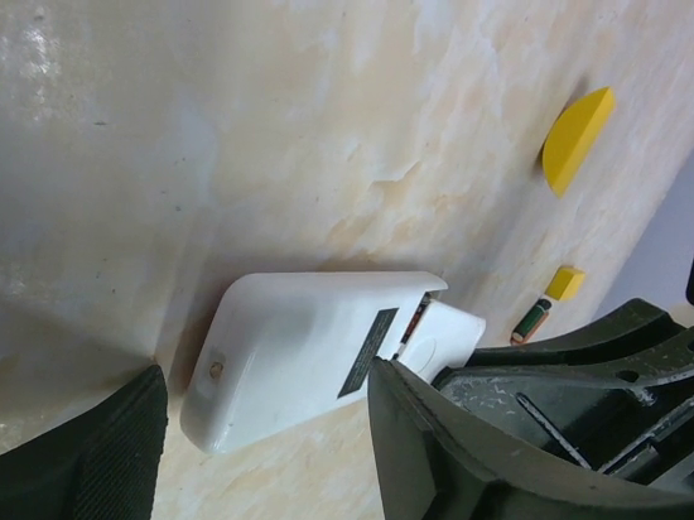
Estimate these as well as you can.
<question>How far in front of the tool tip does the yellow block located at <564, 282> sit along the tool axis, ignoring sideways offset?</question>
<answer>~214 millimetres</answer>
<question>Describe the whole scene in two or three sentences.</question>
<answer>A dark gripper reaches over a pale, marbled surface where a white plastic device with rounded corners is lying. Further away are two yellow pieces, one of them a half-disc shape, and a small dark green and copper-coloured cylinder that looks like a battery.</answer>
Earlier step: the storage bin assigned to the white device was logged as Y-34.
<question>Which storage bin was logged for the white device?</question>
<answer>Bin Y-34</answer>
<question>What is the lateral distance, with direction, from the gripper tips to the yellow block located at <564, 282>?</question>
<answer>right by 234 millimetres</answer>
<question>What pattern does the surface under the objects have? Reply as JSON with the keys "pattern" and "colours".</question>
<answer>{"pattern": "marbled", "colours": ["cream", "beige"]}</answer>
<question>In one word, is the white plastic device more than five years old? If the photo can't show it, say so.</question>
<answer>Unknown</answer>
